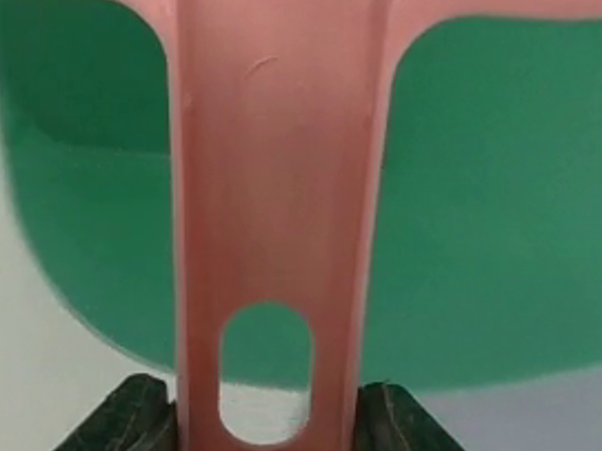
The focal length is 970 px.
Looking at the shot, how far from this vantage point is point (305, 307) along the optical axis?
0.420ft

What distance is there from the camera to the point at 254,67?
0.380 feet

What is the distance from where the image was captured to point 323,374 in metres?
0.131

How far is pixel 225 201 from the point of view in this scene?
12.1 centimetres

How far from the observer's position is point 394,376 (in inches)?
9.28

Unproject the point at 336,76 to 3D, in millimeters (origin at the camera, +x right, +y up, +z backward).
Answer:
(4, 18, -117)

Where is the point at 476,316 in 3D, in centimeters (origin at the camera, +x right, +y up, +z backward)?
(4.7, -2.5, -25.9)

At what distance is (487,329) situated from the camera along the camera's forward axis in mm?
255

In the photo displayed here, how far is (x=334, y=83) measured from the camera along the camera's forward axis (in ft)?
0.385

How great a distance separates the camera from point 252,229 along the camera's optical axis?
12.3 cm

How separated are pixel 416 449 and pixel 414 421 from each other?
0.038ft

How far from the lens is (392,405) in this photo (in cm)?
12.1

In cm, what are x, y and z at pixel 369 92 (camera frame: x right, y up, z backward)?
(0.8, 1.6, -11.8)
